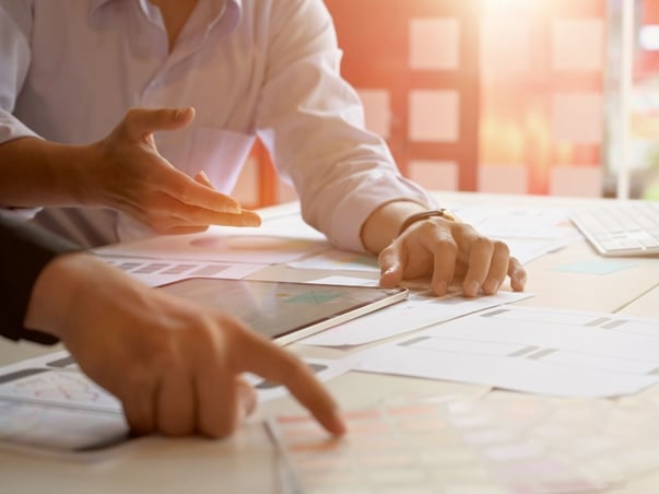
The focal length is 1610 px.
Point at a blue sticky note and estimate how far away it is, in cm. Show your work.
Position in the image: (595, 267)
Edge pixels: (554, 268), (635, 265)
Apparent span = √((635 - 554)² + (268 - 265)²) = 81 px
True span ≈ 7.8 cm
Depth = focal length · true span / apparent span = 1610 · 7.8 / 81 = 155.0 cm
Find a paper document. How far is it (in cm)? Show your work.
Position in the image: (408, 318)
Edge pixels: (301, 342), (530, 294)
Apparent span = √((530 - 301)² + (342 - 294)²) = 234 px
True span ≈ 18.8 cm
Depth = focal length · true span / apparent span = 1610 · 18.8 / 234 = 129.4 cm
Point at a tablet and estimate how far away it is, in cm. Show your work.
Position in the image: (285, 304)
Edge pixels: (159, 289), (406, 297)
Apparent span = √((406 - 159)² + (297 - 289)²) = 247 px
True span ≈ 20.3 cm
Depth = focal length · true span / apparent span = 1610 · 20.3 / 247 = 132.3 cm
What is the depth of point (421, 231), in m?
1.490
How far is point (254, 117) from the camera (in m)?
1.913
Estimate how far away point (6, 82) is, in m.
1.724
